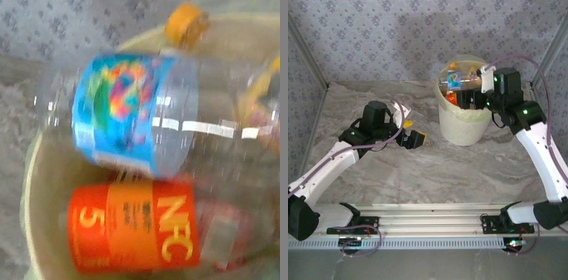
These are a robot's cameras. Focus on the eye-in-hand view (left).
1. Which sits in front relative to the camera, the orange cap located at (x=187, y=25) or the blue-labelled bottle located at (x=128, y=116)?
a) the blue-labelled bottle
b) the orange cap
a) the blue-labelled bottle
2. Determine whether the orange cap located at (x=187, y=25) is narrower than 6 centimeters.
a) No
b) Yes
b) Yes
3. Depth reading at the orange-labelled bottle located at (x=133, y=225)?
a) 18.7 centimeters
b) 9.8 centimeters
a) 18.7 centimeters
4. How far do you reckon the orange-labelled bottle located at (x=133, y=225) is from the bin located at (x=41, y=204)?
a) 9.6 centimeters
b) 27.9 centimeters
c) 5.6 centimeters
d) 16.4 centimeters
c) 5.6 centimeters
